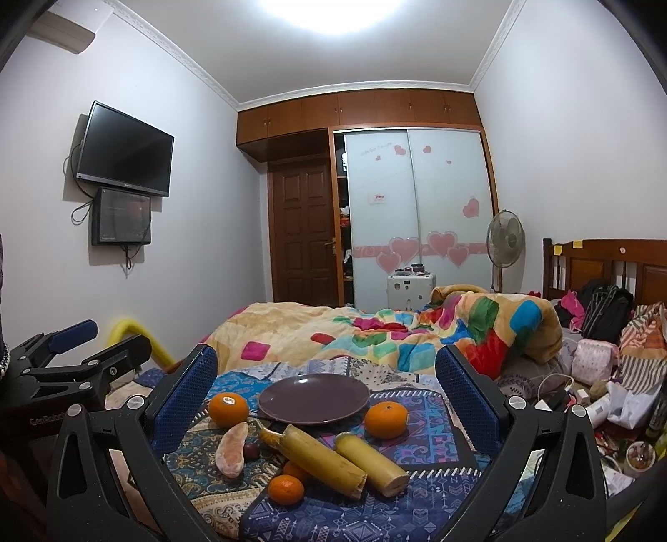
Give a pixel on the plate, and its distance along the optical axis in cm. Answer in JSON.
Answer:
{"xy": [314, 398], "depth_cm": 43.0}

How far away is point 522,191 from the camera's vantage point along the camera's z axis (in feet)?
4.780

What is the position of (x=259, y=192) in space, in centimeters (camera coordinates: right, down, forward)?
(-81.3, -102.9, 298.8)

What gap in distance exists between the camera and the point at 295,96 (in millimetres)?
2170

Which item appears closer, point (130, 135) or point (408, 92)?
point (130, 135)

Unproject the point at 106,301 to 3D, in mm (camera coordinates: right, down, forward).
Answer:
(-1129, 128, 961)

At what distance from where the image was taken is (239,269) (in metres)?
2.456

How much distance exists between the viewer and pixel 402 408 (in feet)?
1.031

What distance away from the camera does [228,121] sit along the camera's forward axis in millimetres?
2140

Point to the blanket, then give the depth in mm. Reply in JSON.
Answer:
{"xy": [375, 334], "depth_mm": 918}

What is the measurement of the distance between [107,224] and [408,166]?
7.540 feet

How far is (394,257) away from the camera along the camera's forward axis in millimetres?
2198

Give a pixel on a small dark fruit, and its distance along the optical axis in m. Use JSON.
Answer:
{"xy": [250, 450], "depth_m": 0.270}

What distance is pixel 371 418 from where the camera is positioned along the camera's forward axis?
1.026 feet

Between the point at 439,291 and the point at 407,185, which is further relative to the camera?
the point at 407,185

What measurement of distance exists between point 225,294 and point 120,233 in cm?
125.6

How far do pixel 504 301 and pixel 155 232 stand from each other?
179.8 cm

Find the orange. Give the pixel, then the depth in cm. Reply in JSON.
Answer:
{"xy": [387, 419], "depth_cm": 29.9}

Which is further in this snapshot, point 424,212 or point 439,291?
point 424,212

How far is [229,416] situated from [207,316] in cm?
176.5

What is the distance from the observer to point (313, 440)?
23.5 centimetres
